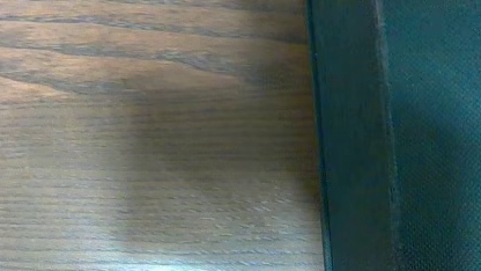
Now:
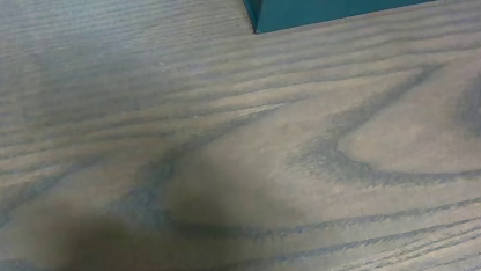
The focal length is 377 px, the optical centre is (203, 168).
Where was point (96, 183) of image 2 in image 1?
out of view
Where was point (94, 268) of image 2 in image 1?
out of view
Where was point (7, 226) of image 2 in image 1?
out of view
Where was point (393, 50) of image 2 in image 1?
out of view
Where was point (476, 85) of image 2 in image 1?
out of view
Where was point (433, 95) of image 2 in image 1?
out of view
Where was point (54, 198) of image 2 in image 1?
out of view
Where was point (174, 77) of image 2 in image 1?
out of view
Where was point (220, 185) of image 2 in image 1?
out of view
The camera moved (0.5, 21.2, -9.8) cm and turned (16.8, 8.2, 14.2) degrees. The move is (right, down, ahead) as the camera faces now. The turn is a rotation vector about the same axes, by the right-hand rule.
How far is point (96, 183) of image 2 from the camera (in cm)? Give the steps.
In image 1: out of view, so can't triangulate
Estimated depth ≈ 20.7 cm
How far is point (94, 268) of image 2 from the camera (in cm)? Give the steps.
In image 1: out of view, so can't triangulate
Estimated depth ≈ 19.1 cm
